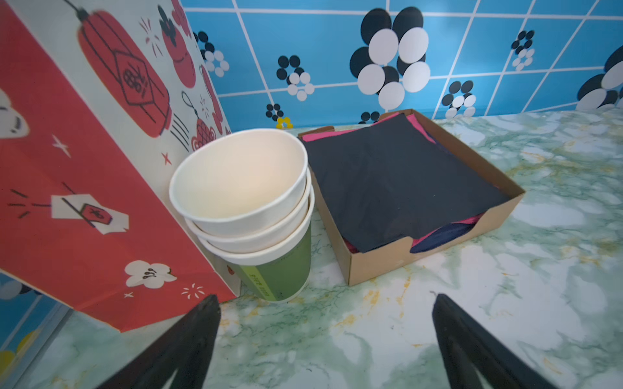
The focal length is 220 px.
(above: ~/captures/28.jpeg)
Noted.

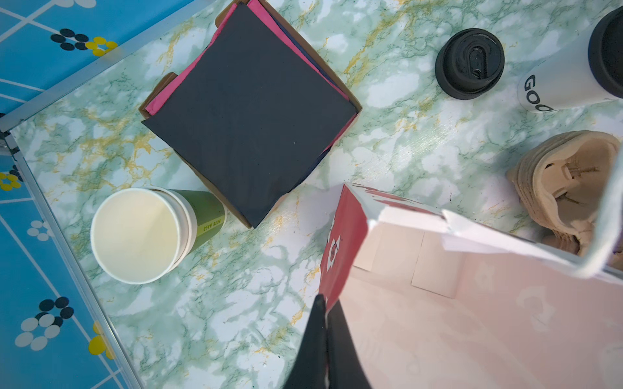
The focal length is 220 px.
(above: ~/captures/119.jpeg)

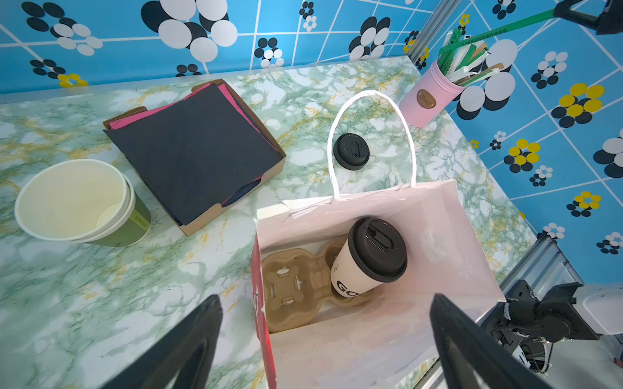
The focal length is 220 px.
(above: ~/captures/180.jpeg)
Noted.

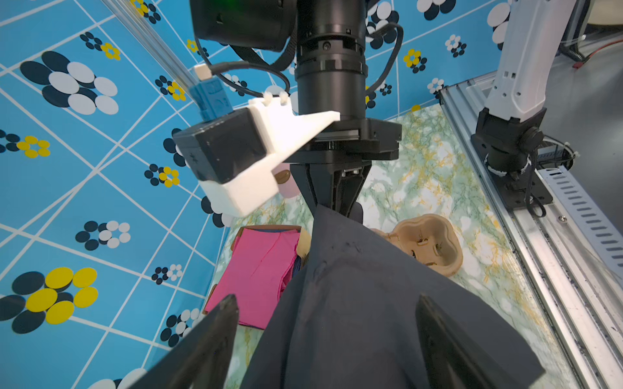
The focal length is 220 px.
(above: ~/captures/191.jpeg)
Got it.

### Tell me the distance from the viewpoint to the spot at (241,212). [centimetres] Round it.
roughly 11 centimetres

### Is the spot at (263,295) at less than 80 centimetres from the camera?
yes

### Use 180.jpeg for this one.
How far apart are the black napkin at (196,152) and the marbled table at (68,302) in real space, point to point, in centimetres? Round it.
roughly 26 centimetres

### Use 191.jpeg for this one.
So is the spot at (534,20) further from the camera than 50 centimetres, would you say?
no

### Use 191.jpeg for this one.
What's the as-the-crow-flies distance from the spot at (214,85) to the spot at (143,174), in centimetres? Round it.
roughly 60 centimetres

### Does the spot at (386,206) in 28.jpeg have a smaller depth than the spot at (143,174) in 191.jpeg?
yes

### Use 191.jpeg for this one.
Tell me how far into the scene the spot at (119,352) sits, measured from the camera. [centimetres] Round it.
roughly 45 centimetres

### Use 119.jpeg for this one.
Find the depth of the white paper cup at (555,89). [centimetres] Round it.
roughly 27 centimetres

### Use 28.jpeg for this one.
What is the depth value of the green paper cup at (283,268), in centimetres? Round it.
roughly 17 centimetres

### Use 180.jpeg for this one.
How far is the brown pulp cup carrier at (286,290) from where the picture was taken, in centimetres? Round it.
roughly 33 centimetres

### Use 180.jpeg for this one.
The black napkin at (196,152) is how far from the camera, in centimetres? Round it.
roughly 38 centimetres

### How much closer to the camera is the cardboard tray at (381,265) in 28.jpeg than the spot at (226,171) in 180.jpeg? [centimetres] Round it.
16 centimetres

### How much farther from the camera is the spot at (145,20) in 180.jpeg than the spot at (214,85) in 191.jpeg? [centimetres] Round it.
29 centimetres

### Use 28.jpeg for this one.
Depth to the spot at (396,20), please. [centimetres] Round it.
roughly 39 centimetres

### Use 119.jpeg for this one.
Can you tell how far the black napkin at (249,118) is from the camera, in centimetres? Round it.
roughly 29 centimetres

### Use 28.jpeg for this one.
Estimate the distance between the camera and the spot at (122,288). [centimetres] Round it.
roughly 18 centimetres

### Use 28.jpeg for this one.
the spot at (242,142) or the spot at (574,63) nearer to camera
the spot at (242,142)

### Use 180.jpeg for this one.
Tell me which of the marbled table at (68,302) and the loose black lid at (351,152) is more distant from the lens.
the loose black lid

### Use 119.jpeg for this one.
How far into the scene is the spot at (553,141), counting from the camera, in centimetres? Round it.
roughly 27 centimetres

